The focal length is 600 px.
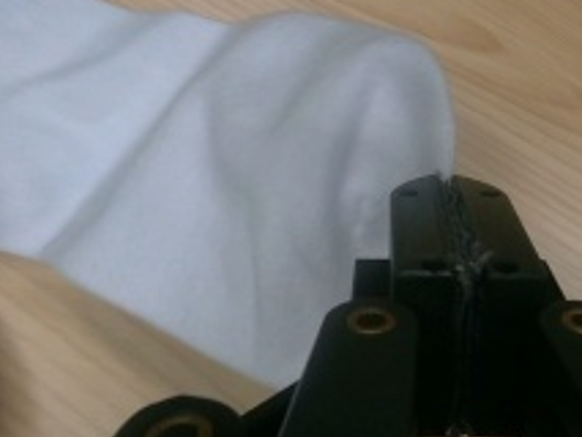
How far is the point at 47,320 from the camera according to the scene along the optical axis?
0.572 ft

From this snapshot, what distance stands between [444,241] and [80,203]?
126mm

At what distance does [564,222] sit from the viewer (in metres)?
0.176

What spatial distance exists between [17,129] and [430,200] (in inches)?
5.38

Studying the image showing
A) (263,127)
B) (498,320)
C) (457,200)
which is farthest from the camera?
(263,127)

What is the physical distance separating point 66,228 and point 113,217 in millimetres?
13

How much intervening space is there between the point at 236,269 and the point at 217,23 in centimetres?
7.9

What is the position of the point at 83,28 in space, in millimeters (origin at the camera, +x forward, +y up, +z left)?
(195, 59, 64)

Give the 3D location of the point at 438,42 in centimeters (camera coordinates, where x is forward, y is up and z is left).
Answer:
(19.2, 5.9, -4.9)

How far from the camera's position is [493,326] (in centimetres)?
7.6

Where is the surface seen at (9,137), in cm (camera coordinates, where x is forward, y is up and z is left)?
(18.7, 2.4, 8.1)

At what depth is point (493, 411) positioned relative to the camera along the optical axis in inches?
3.11

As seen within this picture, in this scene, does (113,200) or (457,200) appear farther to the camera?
(113,200)

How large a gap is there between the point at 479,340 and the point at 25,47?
6.76 inches

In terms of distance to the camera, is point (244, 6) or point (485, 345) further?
point (244, 6)

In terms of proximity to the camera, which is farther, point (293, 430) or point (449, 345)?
point (449, 345)

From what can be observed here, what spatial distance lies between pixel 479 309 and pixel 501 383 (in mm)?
11

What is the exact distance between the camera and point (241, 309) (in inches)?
6.64

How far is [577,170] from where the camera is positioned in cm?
18.0

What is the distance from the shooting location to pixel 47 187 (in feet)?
0.601

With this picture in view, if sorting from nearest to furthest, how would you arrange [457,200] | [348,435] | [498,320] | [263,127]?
[348,435]
[498,320]
[457,200]
[263,127]

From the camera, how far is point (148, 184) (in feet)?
0.585

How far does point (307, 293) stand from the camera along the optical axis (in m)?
0.163
